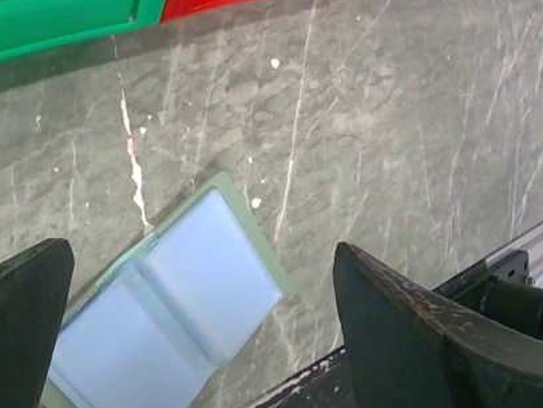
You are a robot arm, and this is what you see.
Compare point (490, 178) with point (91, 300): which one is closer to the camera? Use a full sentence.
Comparing point (490, 178) and point (91, 300), the smaller distance from the camera belongs to point (91, 300).

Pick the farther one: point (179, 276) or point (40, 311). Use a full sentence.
Of the pair point (179, 276) and point (40, 311), the one farther out is point (179, 276).

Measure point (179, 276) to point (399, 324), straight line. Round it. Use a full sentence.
Point (179, 276) and point (399, 324) sit about 0.21 meters from each other.

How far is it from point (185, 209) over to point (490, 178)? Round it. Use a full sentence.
The straight-line distance between point (185, 209) and point (490, 178) is 0.39 meters.

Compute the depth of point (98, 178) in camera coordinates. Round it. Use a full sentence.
Point (98, 178) appears at a camera distance of 0.27 meters.

